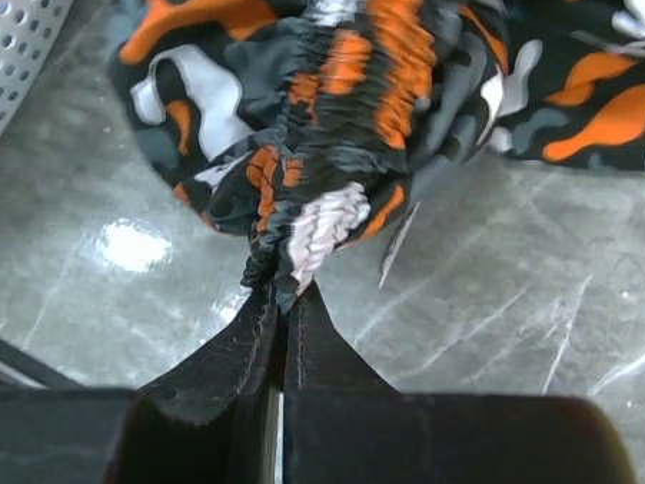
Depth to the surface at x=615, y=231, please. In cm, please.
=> 23.4 cm
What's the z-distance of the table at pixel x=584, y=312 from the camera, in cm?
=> 23.6 cm
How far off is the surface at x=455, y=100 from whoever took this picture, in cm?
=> 13.8 cm
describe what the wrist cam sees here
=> Black gripper fingers are pinching a bunched-up camo-patterned garment in orange, black, grey and white over a shiny grey marbled surface, with part of a white perforated object in the top left corner.
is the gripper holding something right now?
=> Yes, it's pinching it
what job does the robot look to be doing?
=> Picking up or handling a garment
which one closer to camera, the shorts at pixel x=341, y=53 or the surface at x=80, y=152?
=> the shorts at pixel x=341, y=53
